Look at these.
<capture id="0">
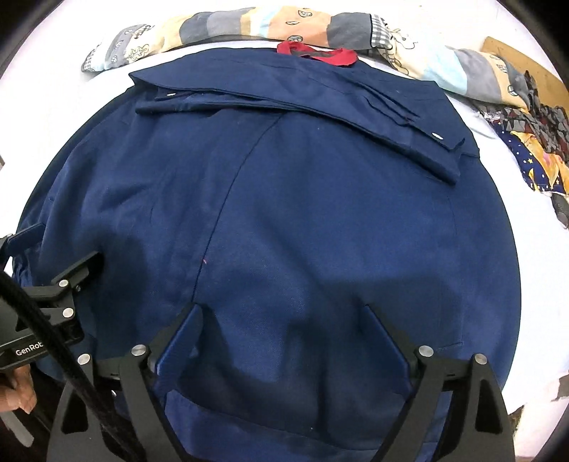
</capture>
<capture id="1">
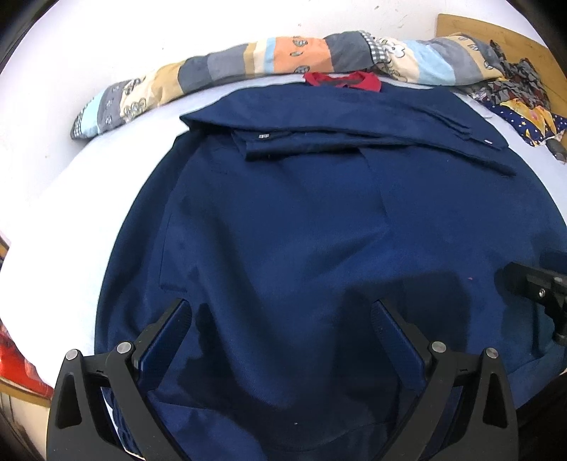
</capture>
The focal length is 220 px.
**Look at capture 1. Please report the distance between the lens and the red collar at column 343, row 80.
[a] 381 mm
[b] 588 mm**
a

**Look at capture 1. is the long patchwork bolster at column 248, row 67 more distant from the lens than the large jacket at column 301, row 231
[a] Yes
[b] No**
a

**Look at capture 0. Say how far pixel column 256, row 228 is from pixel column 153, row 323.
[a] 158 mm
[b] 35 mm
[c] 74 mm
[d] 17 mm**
c

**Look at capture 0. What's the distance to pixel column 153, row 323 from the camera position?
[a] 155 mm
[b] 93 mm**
b

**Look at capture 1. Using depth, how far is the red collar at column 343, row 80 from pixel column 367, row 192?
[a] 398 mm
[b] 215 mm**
a

